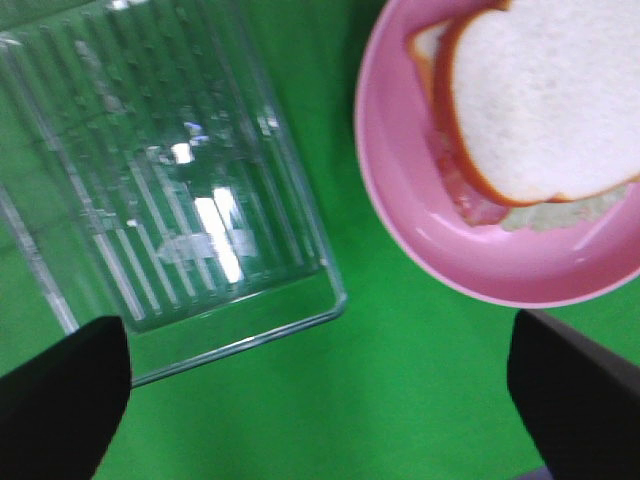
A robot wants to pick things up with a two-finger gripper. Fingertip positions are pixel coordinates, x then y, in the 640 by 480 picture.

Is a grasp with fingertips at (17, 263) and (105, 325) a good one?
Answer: Yes

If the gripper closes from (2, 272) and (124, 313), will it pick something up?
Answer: Yes

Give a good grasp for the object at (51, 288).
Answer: [[40, 314], [80, 265]]

